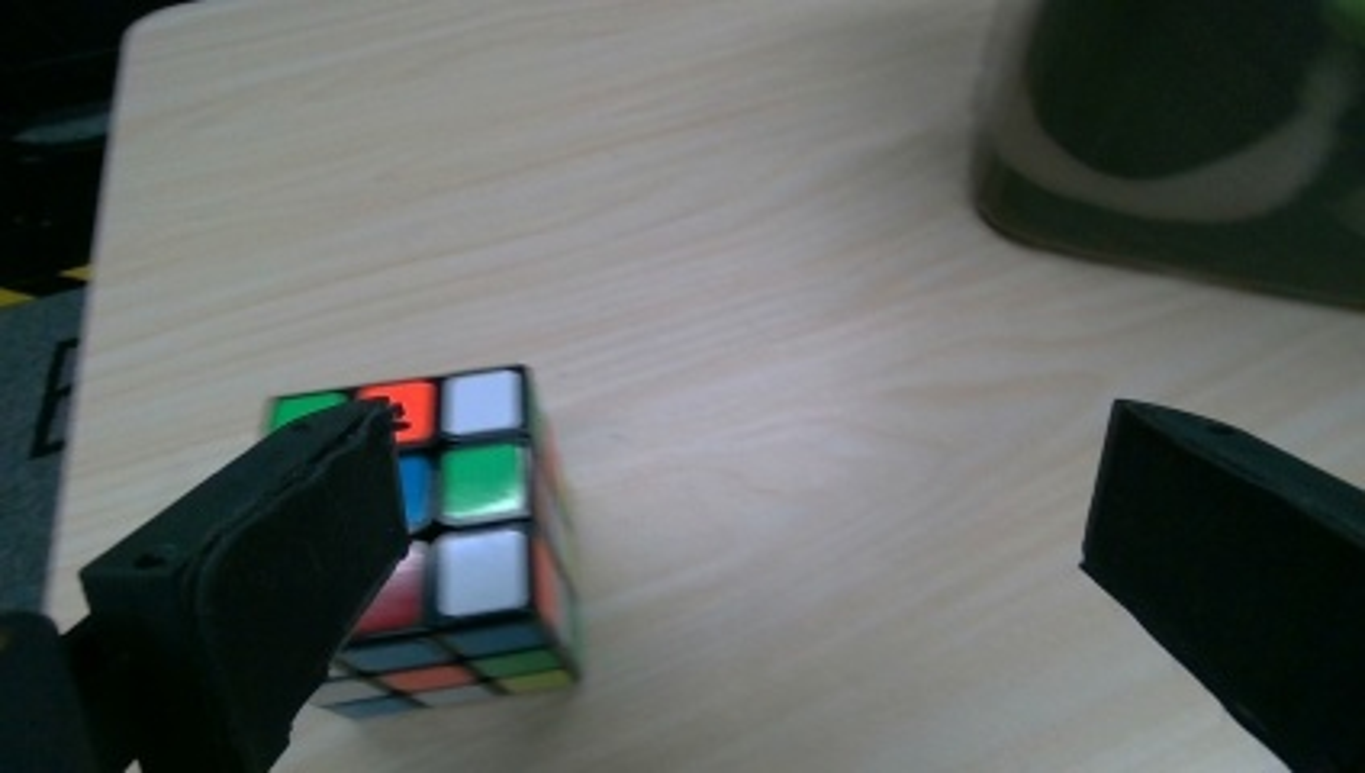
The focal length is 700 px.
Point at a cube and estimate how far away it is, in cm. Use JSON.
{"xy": [468, 629], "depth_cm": 12.3}
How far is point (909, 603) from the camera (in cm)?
17.8
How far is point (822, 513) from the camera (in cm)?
19.2
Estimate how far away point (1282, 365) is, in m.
0.215
